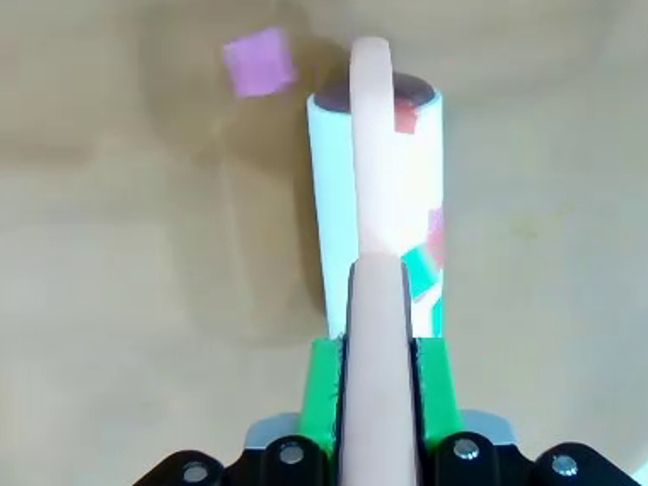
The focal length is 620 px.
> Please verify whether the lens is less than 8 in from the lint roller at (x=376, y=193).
yes
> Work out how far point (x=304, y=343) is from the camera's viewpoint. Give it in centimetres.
25.9 cm
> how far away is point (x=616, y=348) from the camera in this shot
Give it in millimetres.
420 mm
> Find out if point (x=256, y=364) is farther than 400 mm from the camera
no
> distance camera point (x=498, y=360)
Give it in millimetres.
339 mm
